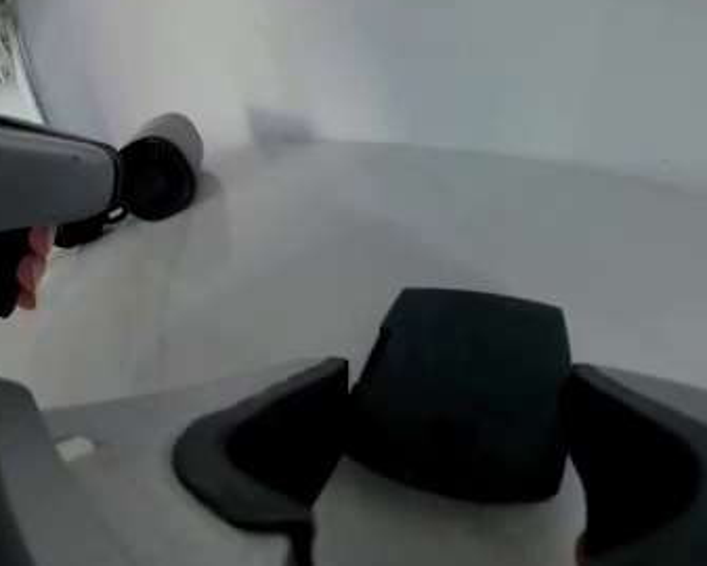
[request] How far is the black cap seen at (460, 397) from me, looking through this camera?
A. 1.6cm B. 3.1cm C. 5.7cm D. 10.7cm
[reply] D
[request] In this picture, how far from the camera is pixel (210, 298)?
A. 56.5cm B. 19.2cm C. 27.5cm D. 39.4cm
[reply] B
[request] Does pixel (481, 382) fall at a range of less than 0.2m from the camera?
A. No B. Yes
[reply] B
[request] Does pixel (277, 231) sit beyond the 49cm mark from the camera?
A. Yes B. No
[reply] B
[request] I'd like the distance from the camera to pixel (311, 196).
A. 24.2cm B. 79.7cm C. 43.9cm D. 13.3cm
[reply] A
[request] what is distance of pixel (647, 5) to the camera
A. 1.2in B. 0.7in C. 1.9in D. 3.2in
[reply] D
